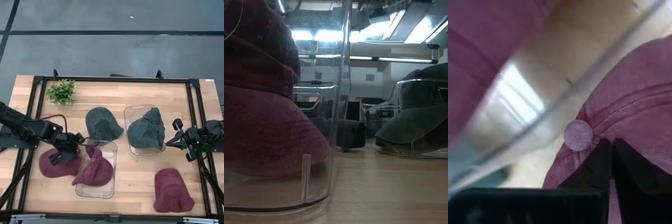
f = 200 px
What's the front-to-back distance from the top button at pixel (577, 135) to the point at (502, 157), relative to the camera?
Options: 16 centimeters | 8 centimeters | 33 centimeters
8 centimeters
Do you think the point at (562, 120) or the point at (665, 67) is closer to the camera?
Options: the point at (562, 120) | the point at (665, 67)
the point at (665, 67)
I need to know: is the point at (645, 167) over 10 centimeters from the camera?
Options: Yes | No
No
From where this photo was taken, how far away is the point at (482, 38)?
Options: 10 centimeters | 14 centimeters
14 centimeters
So how far is the point at (665, 67) from the top button at pixel (577, 135)?
Options: 6 centimeters | 9 centimeters | 4 centimeters
6 centimeters
Give me the depth of the point at (521, 58).
Options: 2 centimeters | 19 centimeters | 4 centimeters | 9 centimeters
19 centimeters
I'm checking: the point at (594, 204) further than 2 centimeters from the camera?
Options: No | Yes
Yes
